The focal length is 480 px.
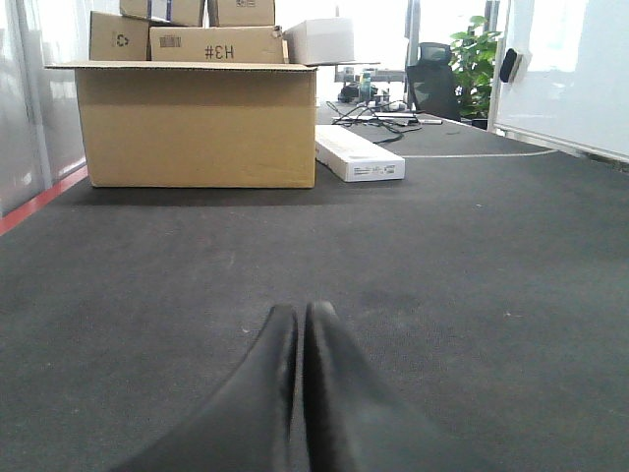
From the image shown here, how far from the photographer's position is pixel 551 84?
1511mm

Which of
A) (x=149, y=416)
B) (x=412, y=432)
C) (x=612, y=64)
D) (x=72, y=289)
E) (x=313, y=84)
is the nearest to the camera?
(x=412, y=432)

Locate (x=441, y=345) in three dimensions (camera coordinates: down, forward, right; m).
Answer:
(0.124, 0.461, 0.128)

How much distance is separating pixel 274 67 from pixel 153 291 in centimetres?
47.7

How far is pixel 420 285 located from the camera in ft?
1.91

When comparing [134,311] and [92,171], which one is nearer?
[134,311]

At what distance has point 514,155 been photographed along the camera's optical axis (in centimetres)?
137.7

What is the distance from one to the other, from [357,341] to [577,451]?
0.631 ft

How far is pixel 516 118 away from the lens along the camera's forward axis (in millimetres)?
1708

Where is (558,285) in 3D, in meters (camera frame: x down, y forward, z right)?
(0.086, 0.587, 0.302)

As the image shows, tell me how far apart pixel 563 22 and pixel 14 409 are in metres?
1.63

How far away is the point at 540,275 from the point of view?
612 mm

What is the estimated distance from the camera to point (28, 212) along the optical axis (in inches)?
33.90

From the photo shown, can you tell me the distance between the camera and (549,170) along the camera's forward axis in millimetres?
1190

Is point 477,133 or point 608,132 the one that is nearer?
point 608,132

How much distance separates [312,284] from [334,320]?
1.565 feet

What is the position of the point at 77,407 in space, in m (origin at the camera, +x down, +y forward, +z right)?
(0.149, 0.376, -0.176)

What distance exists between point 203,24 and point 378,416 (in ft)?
3.55

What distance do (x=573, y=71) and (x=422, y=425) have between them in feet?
5.25

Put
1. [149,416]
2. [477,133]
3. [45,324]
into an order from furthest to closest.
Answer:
[477,133] → [45,324] → [149,416]

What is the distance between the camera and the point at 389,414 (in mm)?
72

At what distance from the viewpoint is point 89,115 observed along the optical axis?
3.063 ft

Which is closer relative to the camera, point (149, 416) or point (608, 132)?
point (149, 416)
